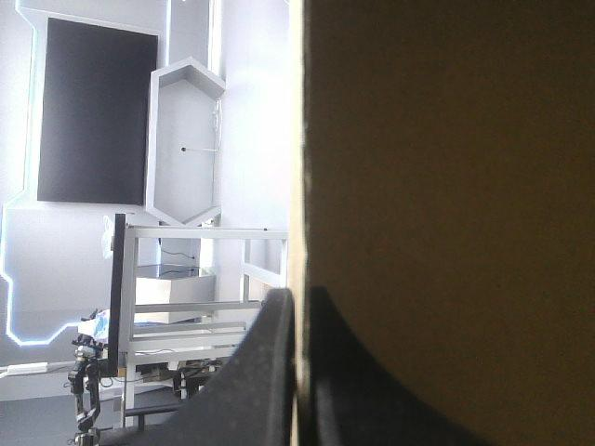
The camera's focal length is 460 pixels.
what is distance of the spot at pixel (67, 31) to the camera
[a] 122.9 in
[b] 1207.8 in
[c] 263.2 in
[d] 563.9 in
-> [a] 122.9 in
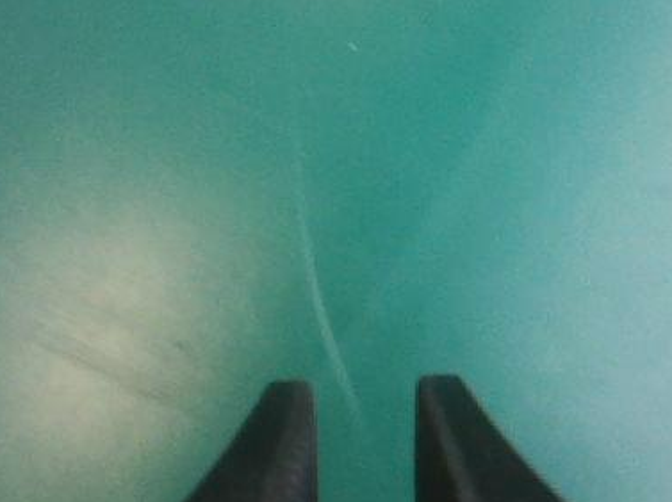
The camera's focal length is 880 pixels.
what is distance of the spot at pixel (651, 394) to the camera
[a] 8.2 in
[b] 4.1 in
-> [a] 8.2 in
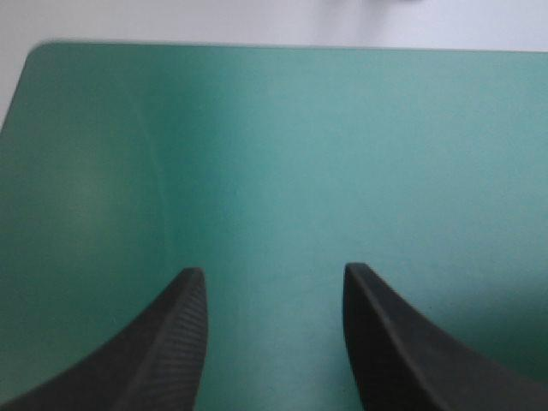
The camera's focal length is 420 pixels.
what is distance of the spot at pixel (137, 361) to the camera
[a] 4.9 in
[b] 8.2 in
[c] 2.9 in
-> [c] 2.9 in
